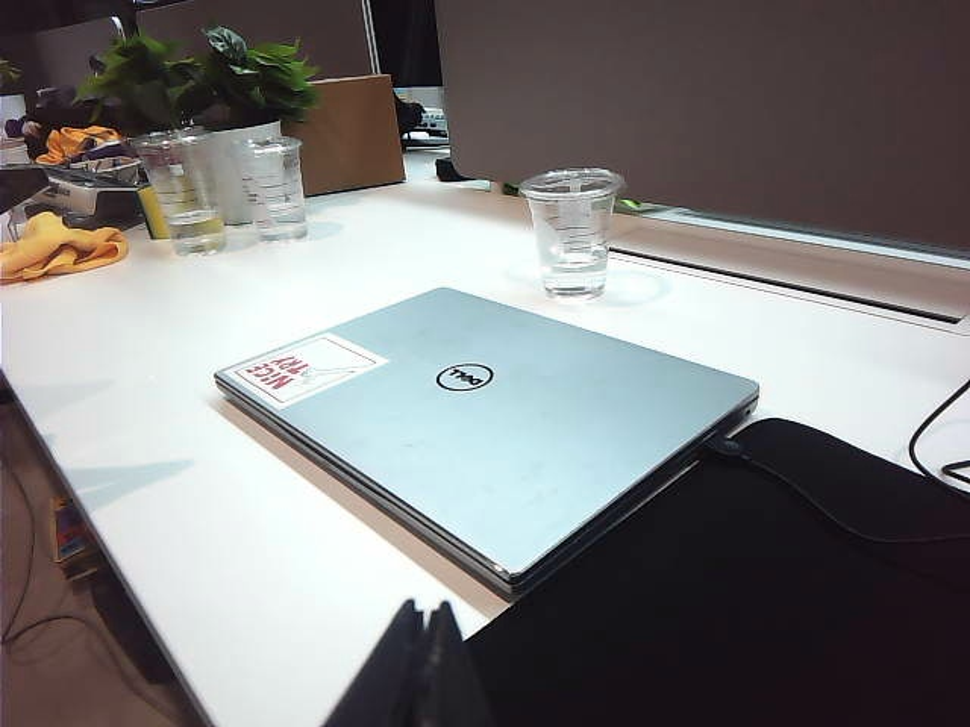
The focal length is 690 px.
whats the distance to the silver laptop from the gripper fingers
Reply in plain English.
Answer:
Around 31.8 centimetres, I'd say.
